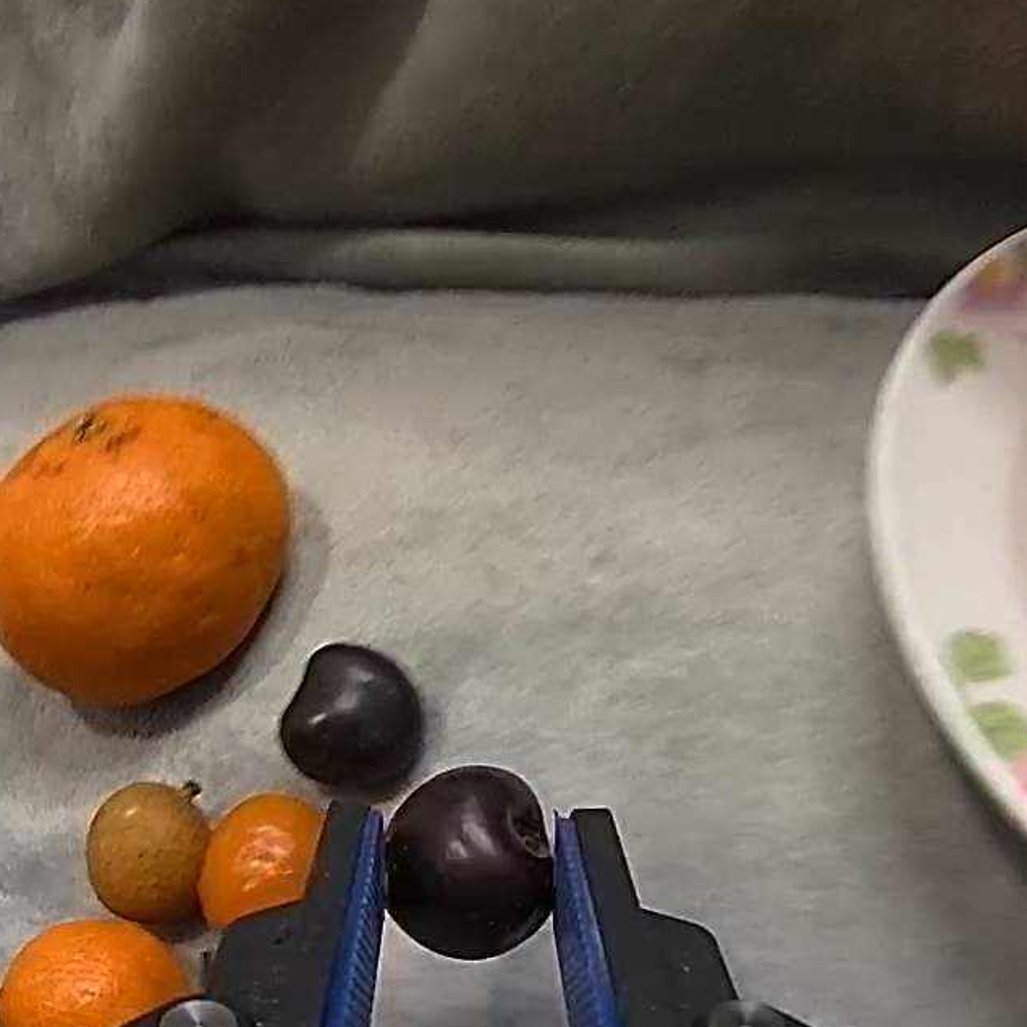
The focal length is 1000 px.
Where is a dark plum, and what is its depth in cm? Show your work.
Pixel: (469, 866)
Edge pixels: (463, 767), (474, 958)
Size in pixels = sqrt((474 - 463)**2 + (958 - 767)**2) = 191 px
True size ~ 2.4 cm
Depth = focal length * true size / size in pixels = 1000 * 2.4 / 191 = 12.6 cm
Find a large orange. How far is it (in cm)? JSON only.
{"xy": [138, 531], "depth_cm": 19.2}
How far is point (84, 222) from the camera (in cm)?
31.4
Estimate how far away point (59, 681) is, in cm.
20.4
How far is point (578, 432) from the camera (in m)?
0.23
